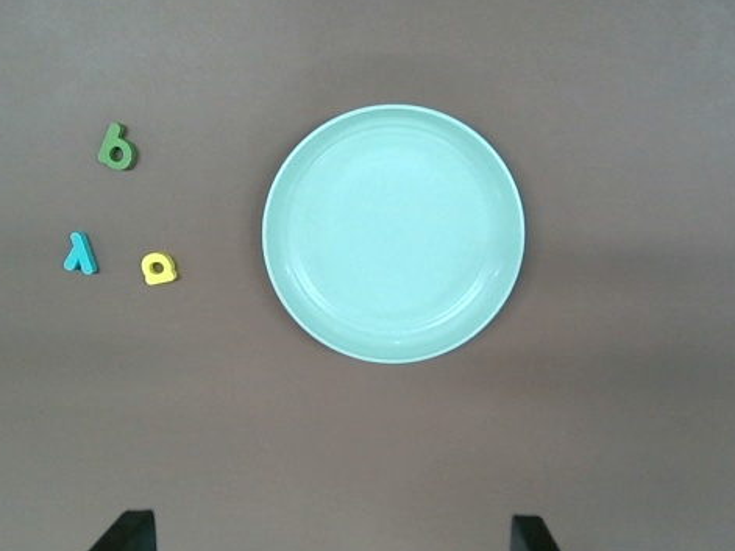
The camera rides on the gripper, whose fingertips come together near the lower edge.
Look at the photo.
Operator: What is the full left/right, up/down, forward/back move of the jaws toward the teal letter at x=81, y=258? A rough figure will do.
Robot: 9 inches to the left, 2 inches up and 13 inches forward in the gripper frame.
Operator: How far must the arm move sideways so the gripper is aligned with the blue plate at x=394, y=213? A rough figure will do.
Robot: Approximately 1 inch to the right.
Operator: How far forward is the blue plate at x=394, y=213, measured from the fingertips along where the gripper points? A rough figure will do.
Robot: About 13 inches along the axis.
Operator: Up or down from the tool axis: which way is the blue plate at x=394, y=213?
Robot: In the end effector's frame, the vertical direction toward the blue plate at x=394, y=213 is up.
